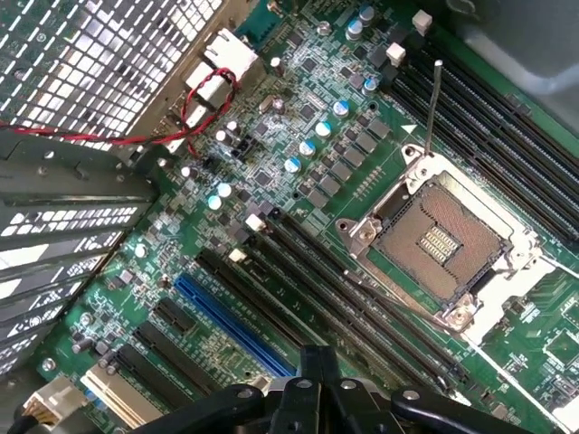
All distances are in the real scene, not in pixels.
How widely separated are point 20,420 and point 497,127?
298 millimetres

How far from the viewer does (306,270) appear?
0.691 feet

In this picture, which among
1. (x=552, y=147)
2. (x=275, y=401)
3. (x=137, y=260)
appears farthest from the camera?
(x=137, y=260)

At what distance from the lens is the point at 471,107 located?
7.54 inches

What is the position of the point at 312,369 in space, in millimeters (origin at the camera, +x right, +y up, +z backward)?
(8, -51, -123)

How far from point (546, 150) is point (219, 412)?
0.678ft

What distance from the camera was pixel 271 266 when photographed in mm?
212

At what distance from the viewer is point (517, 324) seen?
20.2 centimetres

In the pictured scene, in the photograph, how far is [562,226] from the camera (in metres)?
0.19

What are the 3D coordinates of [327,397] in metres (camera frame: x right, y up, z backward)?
(0.012, -0.054, -0.108)

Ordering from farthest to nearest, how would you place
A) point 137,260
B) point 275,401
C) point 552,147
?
point 137,260
point 552,147
point 275,401

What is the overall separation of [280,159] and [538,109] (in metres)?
0.14

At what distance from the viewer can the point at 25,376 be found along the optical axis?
230mm

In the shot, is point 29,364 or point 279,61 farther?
point 29,364

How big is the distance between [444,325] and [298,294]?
85 mm

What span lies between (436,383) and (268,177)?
154 millimetres

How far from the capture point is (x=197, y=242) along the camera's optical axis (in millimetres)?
217

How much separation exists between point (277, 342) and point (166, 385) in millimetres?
74

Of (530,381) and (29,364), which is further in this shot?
(29,364)

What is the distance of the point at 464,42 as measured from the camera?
194 millimetres

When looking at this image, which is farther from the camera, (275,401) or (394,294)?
(394,294)

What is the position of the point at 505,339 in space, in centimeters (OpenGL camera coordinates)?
(12.5, -6.8, -20.3)

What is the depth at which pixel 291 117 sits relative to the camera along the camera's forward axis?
207 mm
